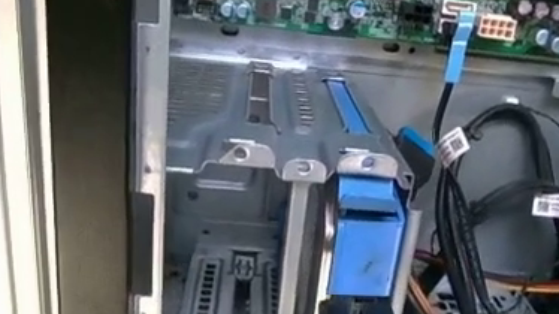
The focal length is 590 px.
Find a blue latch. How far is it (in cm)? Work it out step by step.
Position in the image: (369, 229)
Edge pixels: (335, 234), (400, 240)
Size in pixels = sqrt((400 - 335)^2 + (240 - 234)^2) = 65 px
True size ≈ 2.1 cm
Depth = focal length * true size / size in pixels = 590 * 2.1 / 65 = 19.1 cm
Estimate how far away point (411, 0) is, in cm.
29.4
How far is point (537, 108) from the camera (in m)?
0.335
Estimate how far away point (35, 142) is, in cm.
32.9
